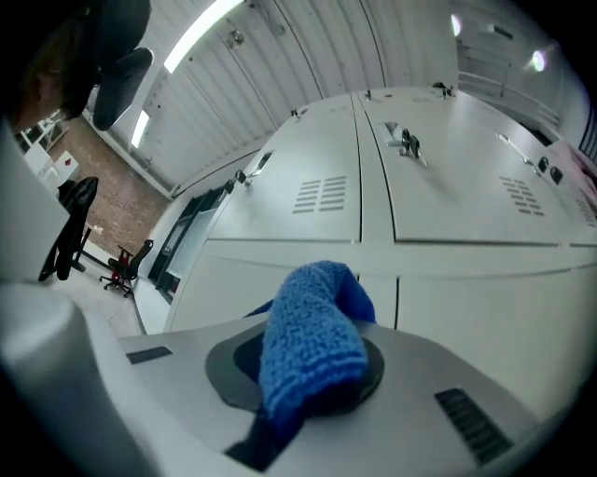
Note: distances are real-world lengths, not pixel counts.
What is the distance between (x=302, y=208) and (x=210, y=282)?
164 millimetres

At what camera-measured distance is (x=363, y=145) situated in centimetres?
19.9

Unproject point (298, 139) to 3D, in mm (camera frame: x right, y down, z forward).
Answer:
(-4, -255, 317)

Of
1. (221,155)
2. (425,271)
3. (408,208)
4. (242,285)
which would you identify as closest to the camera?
(425,271)

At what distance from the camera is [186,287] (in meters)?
0.19

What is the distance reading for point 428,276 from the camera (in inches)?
3.34

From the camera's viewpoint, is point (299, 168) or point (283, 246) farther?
point (299, 168)

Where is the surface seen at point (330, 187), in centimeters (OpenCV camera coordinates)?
(4.0, -6.6, 17.5)

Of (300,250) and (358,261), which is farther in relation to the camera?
(300,250)

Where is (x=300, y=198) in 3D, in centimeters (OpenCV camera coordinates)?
(0.1, -5.4, 18.5)

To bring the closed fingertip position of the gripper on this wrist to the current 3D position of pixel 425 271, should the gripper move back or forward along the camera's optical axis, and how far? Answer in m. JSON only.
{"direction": "back", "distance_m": 0.019}

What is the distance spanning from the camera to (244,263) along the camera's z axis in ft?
0.54

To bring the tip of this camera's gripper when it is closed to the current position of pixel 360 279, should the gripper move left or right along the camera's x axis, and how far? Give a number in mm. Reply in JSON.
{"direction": "right", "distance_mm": 56}

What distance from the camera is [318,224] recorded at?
152mm

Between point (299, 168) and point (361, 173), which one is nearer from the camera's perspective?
point (361, 173)

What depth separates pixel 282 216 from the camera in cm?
18.2

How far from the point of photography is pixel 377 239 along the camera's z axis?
4.61 inches

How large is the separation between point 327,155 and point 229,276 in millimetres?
242

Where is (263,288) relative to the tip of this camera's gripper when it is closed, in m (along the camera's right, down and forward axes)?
(-0.030, -0.002, 0.031)

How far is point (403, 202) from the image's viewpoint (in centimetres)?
12.4

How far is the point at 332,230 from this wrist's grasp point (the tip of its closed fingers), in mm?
81

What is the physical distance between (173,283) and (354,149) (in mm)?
2835

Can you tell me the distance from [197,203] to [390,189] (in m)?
3.55

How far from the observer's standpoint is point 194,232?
2.08 metres

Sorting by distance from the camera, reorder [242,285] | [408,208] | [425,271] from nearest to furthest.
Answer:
[425,271]
[408,208]
[242,285]

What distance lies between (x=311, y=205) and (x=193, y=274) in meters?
0.22
